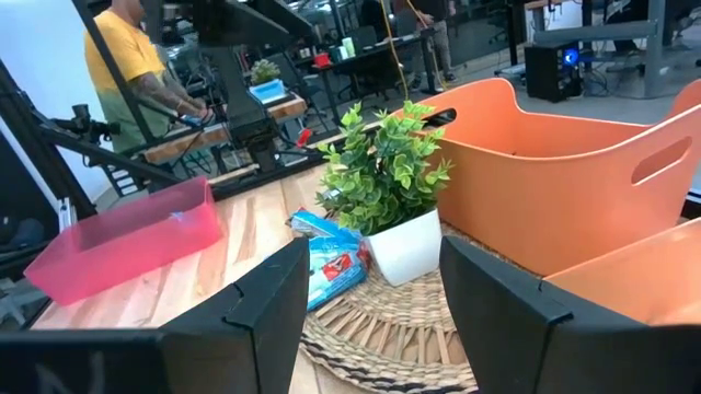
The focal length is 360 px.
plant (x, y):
column 383, row 180
